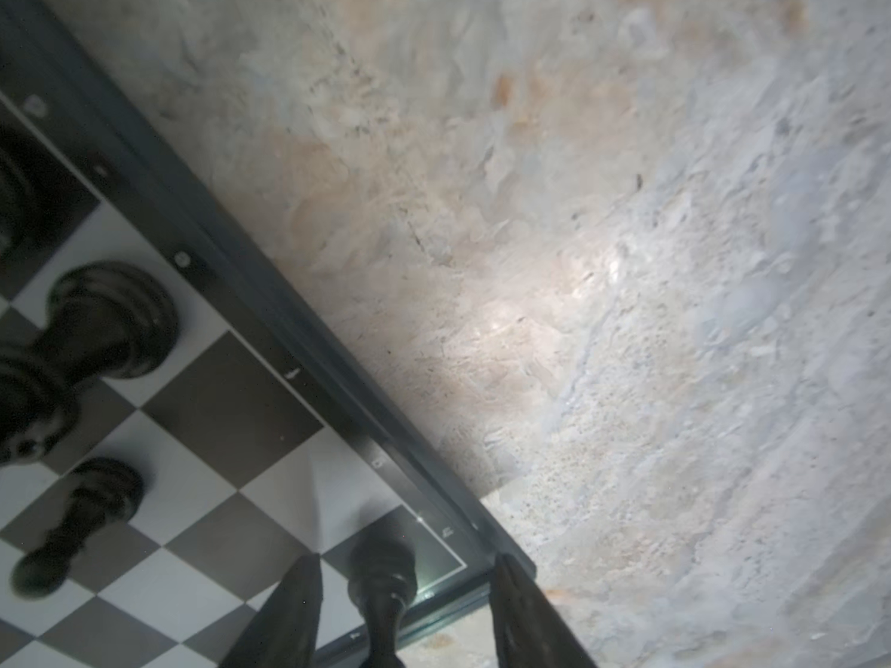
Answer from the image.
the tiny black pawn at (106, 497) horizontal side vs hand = Left.
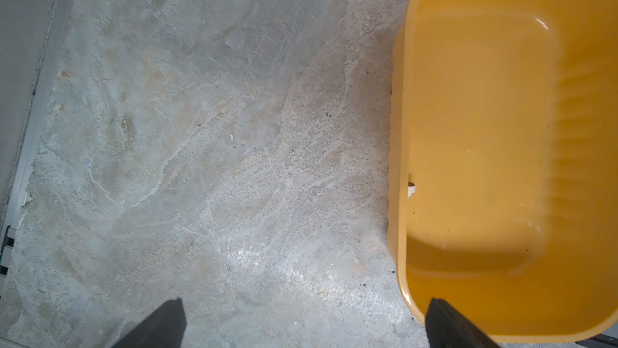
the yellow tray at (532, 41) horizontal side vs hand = Right.
